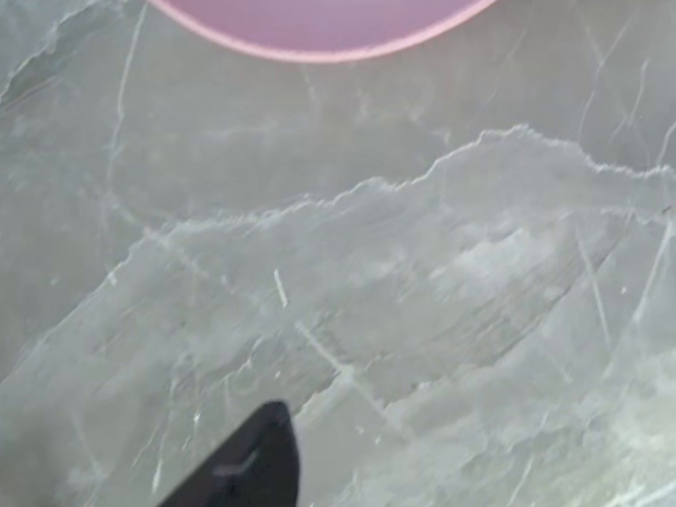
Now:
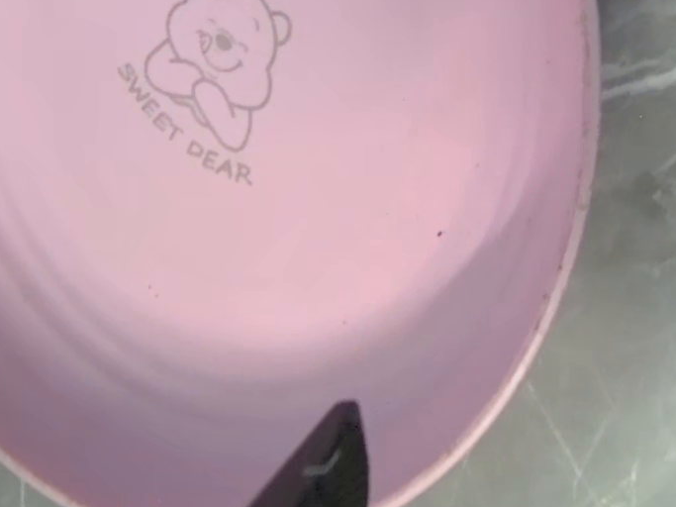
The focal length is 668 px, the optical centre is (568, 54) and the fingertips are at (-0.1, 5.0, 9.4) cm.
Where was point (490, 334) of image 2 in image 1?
out of view
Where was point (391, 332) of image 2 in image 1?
out of view
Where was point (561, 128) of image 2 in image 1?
out of view
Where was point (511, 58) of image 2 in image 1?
out of view
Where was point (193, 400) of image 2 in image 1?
out of view
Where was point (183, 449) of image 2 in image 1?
[296, 23]
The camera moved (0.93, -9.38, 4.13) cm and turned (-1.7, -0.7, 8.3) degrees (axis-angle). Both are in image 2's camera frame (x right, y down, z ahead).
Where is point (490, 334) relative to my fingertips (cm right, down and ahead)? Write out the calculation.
In image 1: out of view, so can't triangulate
Estimated depth ≈ 14.2 cm
Right of the camera ≈ -1.7 cm
Down from the camera ≈ 5.6 cm
From the fingertips = (right, down, depth) − fingertips = (-1.7, 5.6, 14.2) − (-0.1, 5.0, 9.4) = (-1.6, 0.6, 4.8) cm
Between the fingers? no
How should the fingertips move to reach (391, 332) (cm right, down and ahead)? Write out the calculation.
In image 1: out of view, so can't triangulate
Estimated depth ≈ 15.8 cm
Right of the camera ≈ -4.2 cm
Down from the camera ≈ 6.2 cm
From the fingertips = (right, down, depth) − fingertips = (-4.2, 6.2, 15.8) − (-0.1, 5.0, 9.4) = (-4.1, 1.2, 6.4) cm
Between the fingers? no
